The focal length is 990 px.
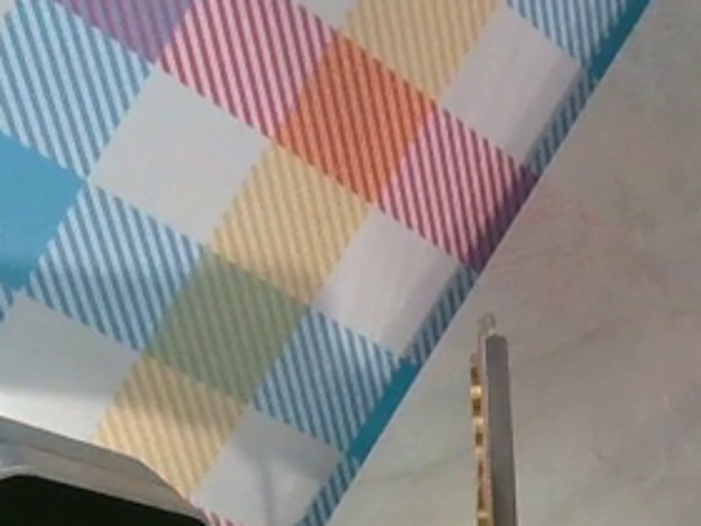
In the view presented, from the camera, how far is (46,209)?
2.236ft

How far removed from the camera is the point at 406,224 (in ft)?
2.438

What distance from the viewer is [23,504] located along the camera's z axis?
0.135m

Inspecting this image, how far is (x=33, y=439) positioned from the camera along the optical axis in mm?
147

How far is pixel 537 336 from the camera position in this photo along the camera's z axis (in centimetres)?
58.6

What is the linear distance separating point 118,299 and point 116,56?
0.160 metres

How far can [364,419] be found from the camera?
2.514 ft

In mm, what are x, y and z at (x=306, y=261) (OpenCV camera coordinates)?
(-30, 1, 731)

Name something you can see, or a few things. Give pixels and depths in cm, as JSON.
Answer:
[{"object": "key", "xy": [494, 487], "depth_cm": 7.9}]

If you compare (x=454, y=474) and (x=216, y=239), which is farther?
(x=216, y=239)

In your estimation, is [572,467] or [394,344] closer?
[572,467]

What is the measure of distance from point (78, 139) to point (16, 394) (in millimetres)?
178

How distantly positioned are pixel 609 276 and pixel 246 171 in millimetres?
278

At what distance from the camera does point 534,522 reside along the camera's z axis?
0.491 meters

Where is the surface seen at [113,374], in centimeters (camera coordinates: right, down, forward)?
(-16.3, 8.0, 71.3)

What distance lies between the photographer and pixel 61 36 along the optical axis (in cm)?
66.5

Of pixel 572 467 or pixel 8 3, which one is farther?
pixel 8 3

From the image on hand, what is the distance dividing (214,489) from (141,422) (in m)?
0.076
